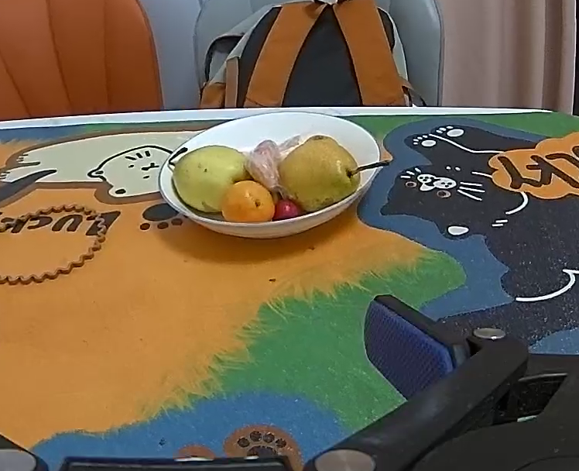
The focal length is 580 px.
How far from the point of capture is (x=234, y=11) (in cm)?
102.6

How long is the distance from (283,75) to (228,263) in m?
0.522

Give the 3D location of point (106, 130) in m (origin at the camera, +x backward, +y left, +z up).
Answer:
(-0.733, 0.243, 0.139)

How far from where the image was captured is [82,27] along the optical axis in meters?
1.186

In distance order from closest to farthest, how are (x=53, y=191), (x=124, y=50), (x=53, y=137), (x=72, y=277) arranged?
(x=72, y=277)
(x=53, y=191)
(x=53, y=137)
(x=124, y=50)

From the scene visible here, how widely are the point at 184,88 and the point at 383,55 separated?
0.616 meters

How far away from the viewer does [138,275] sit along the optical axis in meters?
0.476

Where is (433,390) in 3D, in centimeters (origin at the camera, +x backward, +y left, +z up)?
(-8.0, -2.1, -2.3)

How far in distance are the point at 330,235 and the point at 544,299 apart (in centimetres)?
19.0

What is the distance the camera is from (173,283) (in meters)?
0.462

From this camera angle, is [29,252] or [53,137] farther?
[53,137]

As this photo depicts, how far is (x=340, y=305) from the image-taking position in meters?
0.425

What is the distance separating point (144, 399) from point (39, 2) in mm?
1141

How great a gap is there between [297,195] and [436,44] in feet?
1.826

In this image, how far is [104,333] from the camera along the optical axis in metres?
0.420

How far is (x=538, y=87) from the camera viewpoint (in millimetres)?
1650

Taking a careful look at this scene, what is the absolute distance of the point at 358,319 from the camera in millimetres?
411

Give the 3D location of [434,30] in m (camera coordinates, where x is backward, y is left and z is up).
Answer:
(-0.894, -0.251, 0.327)

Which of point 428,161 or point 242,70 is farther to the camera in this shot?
point 242,70

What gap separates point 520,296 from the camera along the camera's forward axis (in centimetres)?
40.7

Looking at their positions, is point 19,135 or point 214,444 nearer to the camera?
point 214,444

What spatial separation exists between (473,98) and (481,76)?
7.8cm

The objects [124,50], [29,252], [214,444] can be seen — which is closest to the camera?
[214,444]
